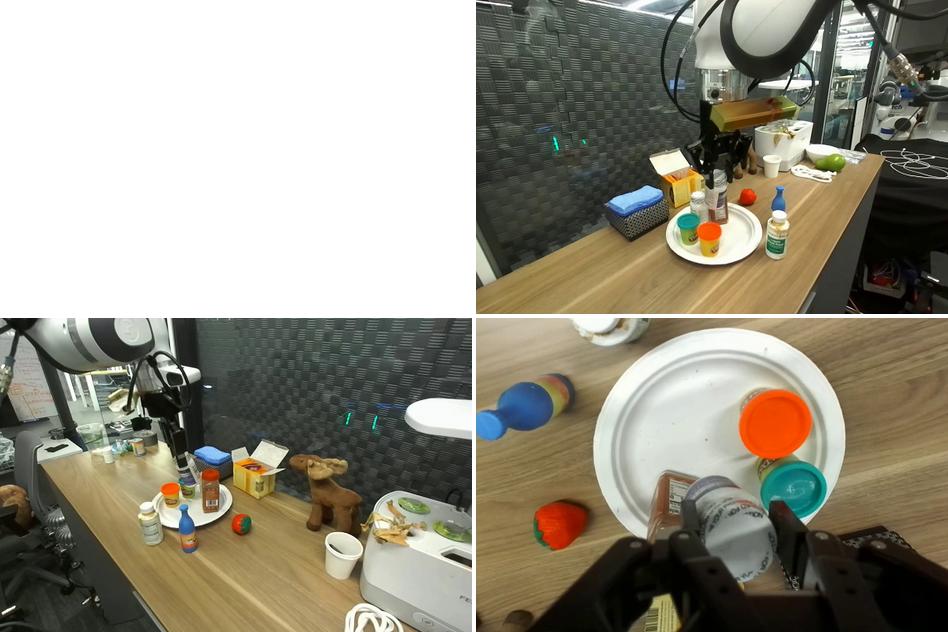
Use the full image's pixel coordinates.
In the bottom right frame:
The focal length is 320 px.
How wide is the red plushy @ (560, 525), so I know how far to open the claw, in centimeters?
About 4.9cm across.
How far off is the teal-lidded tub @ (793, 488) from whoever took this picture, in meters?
That's 0.256m.
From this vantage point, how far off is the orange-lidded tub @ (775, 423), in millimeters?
Depth: 233mm.
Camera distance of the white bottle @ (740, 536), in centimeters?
Depth: 15.2cm.
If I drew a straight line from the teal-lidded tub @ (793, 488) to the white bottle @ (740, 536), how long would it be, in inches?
The distance is about 4.8in.
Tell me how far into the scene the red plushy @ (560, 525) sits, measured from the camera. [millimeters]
Close to 297mm.
